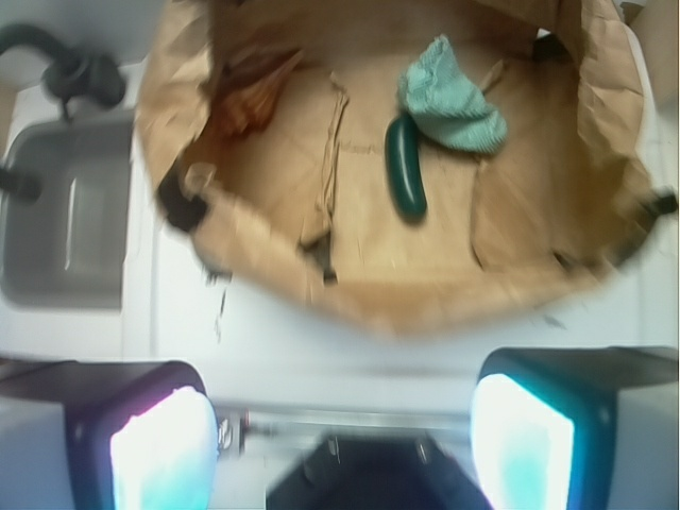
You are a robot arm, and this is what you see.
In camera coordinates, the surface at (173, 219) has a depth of 6 inches.
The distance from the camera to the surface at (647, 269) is 9 inches.
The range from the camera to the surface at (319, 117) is 10 inches.
